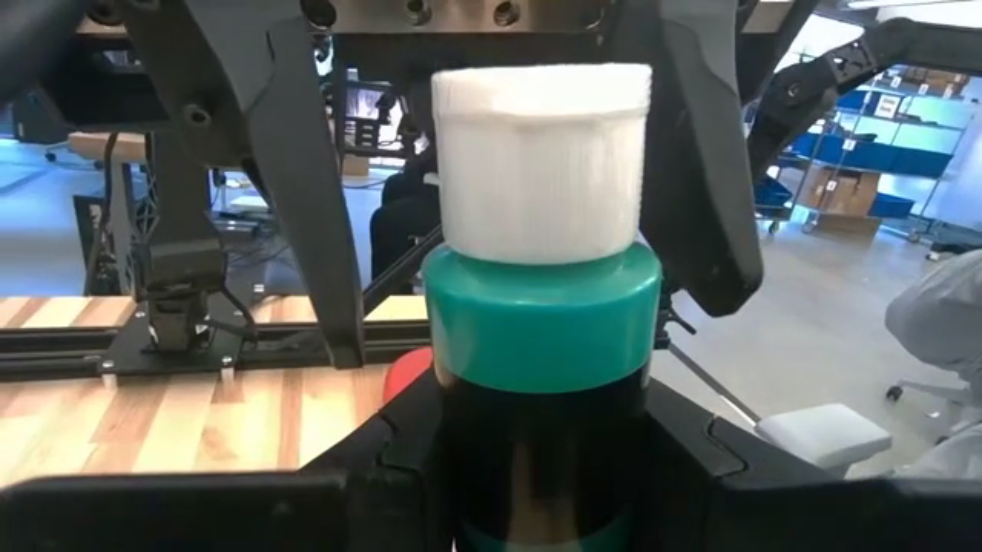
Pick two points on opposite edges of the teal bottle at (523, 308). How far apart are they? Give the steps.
Real size ≈ 3.1 cm
Endpoints: (427, 308), (655, 308)
Size in pixels = 655 − 427 = 228 px
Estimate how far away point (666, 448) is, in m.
0.070
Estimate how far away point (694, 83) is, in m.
0.092
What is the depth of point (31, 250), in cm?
247.1
